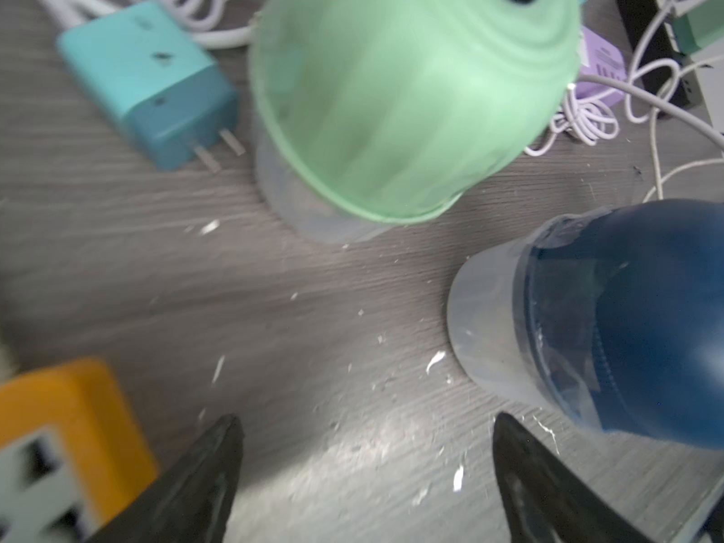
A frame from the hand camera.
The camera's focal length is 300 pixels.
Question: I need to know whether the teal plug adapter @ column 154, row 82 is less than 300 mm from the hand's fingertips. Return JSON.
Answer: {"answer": true}

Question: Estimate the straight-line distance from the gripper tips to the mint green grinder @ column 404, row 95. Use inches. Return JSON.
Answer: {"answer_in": 3.5}

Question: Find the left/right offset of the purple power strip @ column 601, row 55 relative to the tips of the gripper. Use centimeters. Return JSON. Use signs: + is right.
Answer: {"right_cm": 21.1}

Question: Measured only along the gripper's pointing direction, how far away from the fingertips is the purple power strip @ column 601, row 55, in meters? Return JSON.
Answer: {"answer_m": 0.251}

